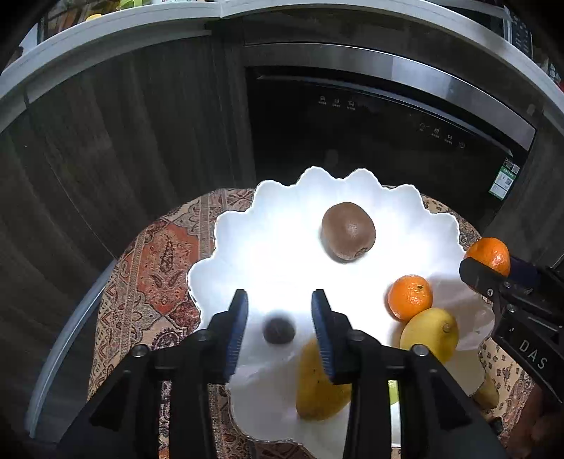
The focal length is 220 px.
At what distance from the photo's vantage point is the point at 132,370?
5.3 centimetres

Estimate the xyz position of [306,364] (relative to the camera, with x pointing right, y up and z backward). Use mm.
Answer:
(21, -95, -145)

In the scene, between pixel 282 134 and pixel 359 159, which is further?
pixel 282 134

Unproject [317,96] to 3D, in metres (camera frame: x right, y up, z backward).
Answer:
(0.072, 0.270, -0.339)

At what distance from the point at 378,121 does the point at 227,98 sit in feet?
1.073

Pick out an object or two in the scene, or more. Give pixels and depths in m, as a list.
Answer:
- yellow mango [317,388]: 0.125 m
- brown kiwi [347,231]: 0.207 m
- lemon [429,334]: 0.122 m
- tangerine [409,297]: 0.169 m
- small dark fruit [279,330]: 0.189 m
- white scalloped plate [246,247]: 0.212 m

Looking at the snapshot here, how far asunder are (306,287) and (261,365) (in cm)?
9.3

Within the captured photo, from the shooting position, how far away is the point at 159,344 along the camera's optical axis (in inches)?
7.21

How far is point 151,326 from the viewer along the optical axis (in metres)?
0.196

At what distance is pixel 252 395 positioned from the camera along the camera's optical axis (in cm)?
12.6

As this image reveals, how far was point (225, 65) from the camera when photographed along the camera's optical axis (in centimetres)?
34.9

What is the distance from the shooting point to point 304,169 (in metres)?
0.488

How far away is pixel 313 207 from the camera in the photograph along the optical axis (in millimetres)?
248

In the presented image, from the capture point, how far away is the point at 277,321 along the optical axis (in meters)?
0.195

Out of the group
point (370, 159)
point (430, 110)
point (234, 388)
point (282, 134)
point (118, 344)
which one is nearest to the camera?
point (234, 388)

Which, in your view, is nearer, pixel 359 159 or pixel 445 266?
pixel 445 266

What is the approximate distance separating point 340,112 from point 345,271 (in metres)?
0.298

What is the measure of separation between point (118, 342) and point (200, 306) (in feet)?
0.468
